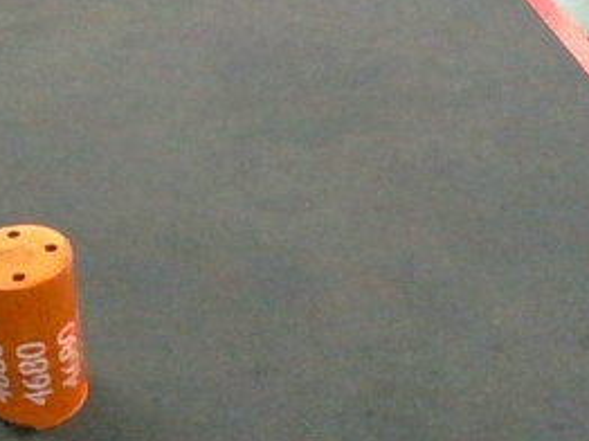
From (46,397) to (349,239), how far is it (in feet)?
0.71

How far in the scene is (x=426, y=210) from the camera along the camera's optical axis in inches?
22.53

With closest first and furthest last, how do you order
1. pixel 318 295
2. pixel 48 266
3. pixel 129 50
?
pixel 48 266
pixel 318 295
pixel 129 50

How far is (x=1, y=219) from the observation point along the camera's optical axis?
526 millimetres

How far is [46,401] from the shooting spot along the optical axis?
0.38 meters

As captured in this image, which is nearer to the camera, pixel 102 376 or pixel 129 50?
pixel 102 376

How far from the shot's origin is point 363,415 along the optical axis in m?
0.41

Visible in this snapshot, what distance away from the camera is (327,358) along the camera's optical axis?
0.44 metres

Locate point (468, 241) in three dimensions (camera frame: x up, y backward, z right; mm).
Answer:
(-13, -542, 102)

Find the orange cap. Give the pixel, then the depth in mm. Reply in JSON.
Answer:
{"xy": [30, 329], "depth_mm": 355}

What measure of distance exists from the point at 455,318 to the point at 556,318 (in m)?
0.05

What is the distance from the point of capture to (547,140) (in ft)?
2.20

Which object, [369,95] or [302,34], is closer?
[369,95]

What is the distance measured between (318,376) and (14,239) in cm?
15.5

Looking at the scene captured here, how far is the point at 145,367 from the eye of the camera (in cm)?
42.5

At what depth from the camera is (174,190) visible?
572 millimetres

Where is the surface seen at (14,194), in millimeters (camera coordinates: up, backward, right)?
(16, -554, -176)

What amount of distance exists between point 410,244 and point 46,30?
45.3 centimetres
